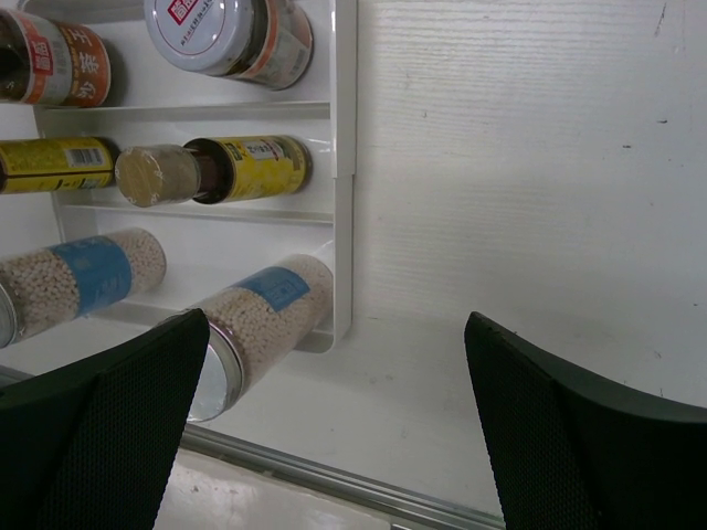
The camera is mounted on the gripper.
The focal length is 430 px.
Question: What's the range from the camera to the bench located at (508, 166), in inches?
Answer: Roughly 11.3in.

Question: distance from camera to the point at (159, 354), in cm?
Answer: Maybe 11.2cm.

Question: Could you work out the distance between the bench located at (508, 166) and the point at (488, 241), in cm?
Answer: It's about 5.3cm.

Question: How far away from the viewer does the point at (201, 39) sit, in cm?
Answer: Approximately 23.0cm.

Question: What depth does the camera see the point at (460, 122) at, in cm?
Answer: That's 29.1cm.

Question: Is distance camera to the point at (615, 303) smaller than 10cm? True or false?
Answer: false

